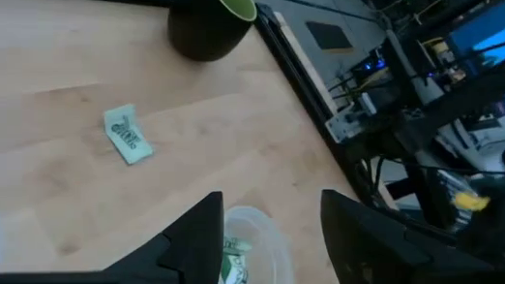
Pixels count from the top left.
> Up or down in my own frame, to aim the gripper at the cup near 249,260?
down
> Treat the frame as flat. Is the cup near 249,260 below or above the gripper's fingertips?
below
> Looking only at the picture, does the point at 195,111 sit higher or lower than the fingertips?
higher
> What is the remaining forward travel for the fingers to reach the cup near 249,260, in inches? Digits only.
7.8
